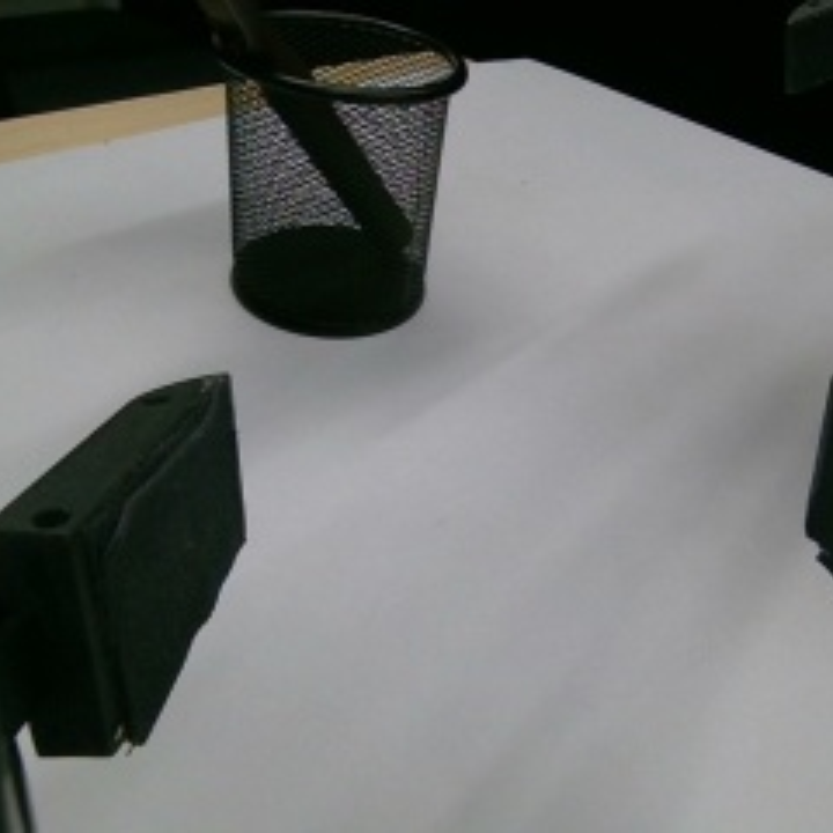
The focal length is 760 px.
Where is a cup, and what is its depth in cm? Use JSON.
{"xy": [338, 112], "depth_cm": 24.4}
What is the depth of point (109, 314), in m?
0.292
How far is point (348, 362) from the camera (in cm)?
29.5
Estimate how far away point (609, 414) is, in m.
0.297
